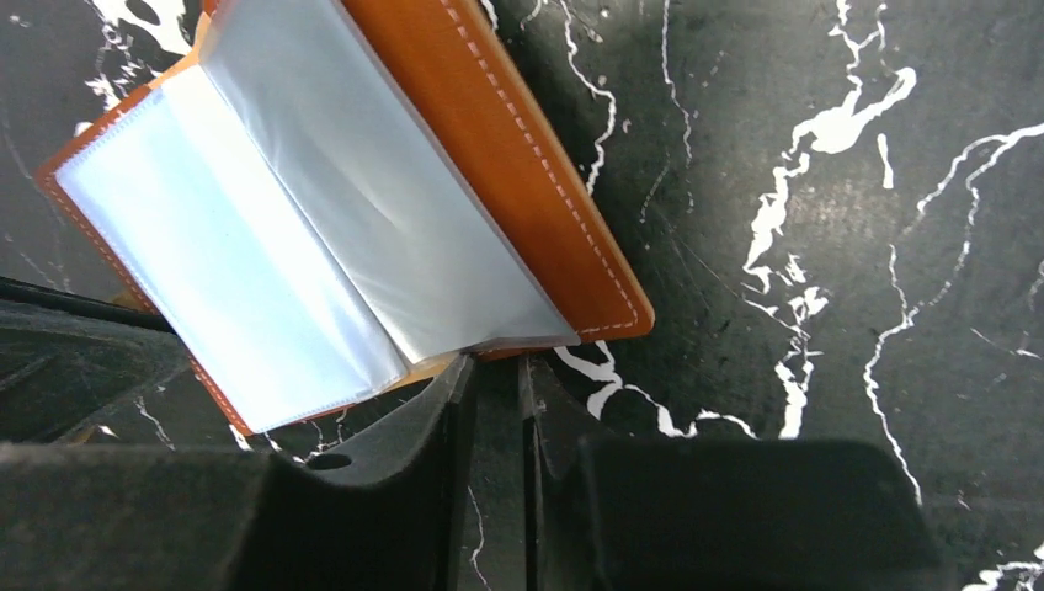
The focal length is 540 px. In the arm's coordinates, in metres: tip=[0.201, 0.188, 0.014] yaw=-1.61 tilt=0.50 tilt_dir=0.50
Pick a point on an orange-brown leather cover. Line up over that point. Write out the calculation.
Orange-brown leather cover: at (429, 36)
Where the gripper would land: (497, 360)
Error right in the image ≈ -0.011 m
Error up in the image ≈ 0.083 m
Image right, in the arm's axes = (cos(yaw), sin(yaw)) = (cos(-1.61), sin(-1.61)) = (-0.039, -0.999)
Image up, in the arm's axes = (-sin(yaw), cos(yaw)) = (0.999, -0.039)
Move = error right * image right + error up * image up = -0.011 * (-0.039, -0.999) + 0.083 * (0.999, -0.039) = (0.083, 0.008) m
Target = tip + move = (0.201, 0.188) + (0.083, 0.008) = (0.284, 0.196) m
Distance to move = sqrt(0.083^2 + 0.008^2) = 0.083 m
Lined up already (within 0.02 m)? 0.083 >= 0.02, so no
